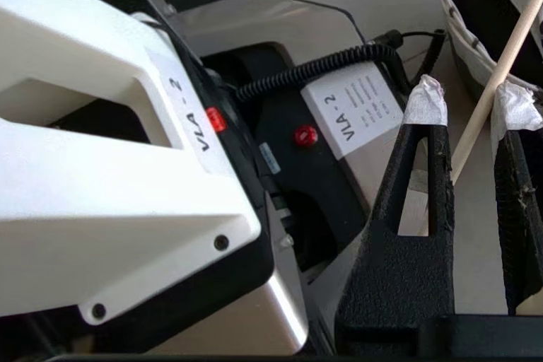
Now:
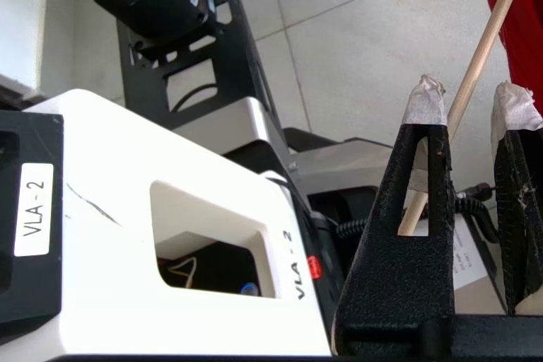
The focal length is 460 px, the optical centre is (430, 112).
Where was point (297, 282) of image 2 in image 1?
[197, 133]
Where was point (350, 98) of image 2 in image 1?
out of view
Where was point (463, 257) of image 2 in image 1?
[379, 105]
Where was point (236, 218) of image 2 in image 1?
[103, 59]
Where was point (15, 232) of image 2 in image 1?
out of view
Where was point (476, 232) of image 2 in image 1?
[392, 80]
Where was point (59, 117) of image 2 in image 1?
out of view
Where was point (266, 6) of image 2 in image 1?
out of view
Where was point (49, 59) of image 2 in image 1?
out of view
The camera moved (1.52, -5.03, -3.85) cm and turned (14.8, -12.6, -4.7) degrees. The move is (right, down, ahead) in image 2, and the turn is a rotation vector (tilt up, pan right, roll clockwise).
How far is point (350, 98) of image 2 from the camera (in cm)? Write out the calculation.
In image 1: out of view, so can't triangulate
Depth ~ 103.7 cm
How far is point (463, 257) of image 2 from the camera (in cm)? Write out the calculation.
In image 1: (379, 105)
Lens distortion: small
Without the rotation = (379, 105) rotated by (-14.8, 12.6, 4.7) degrees = (477, 226)
Parallax in y = 226 - 257 = -31 px
Pixels from centre = 226 - 112 = 114 px
Depth = (focal length * move down - pixels from centre * move ahead) / parallax = (460 * (-5.03) - 114 * (-3.85)) / (-31) = (-2313.8 - (-438.9)) / (-31) = -1874.9 / (-31) = 60.5 cm
